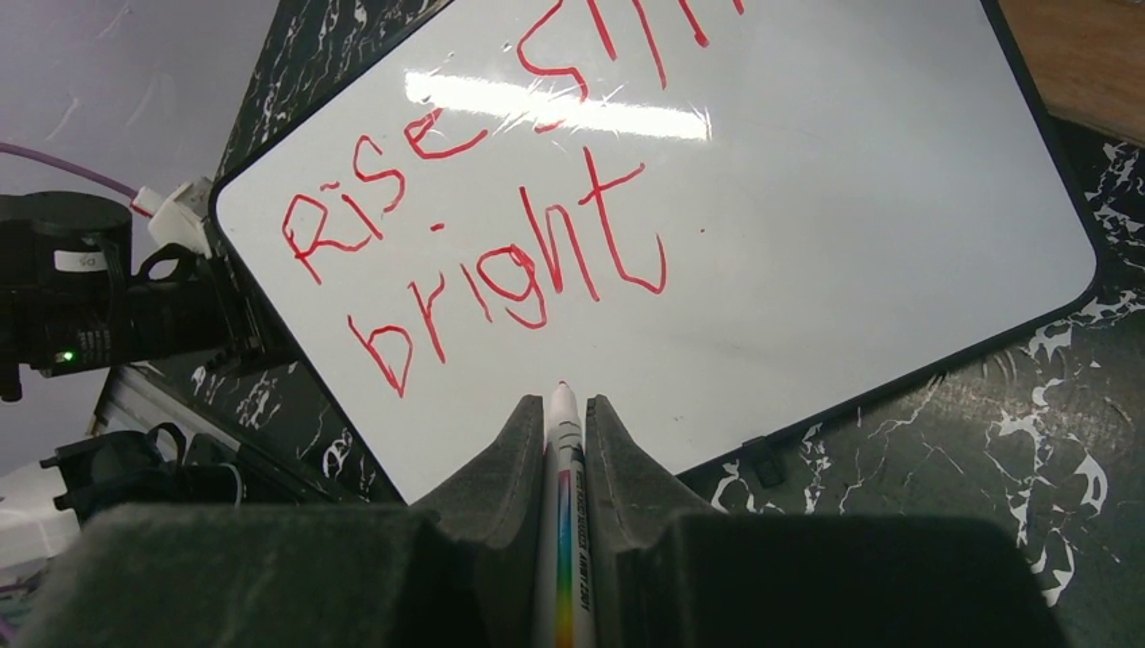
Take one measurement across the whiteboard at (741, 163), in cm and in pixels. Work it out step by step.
Physical span ≈ 41.1 cm
Edge pixels: (302, 349), (1004, 53)
Span in pixels = sqrt((1004 - 302)^2 + (349 - 53)^2) = 762 px
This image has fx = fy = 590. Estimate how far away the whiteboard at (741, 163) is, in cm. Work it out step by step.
Distance from the camera = focal length * physical span / span in pixels = 590 * 41.1 / 762 = 31.8 cm
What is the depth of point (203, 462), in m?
0.61
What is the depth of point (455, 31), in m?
0.31
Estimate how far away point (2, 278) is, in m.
0.34
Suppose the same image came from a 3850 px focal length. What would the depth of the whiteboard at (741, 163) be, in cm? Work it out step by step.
Distance from the camera = focal length * physical span / span in pixels = 3850 * 41.1 / 762 = 207.7 cm
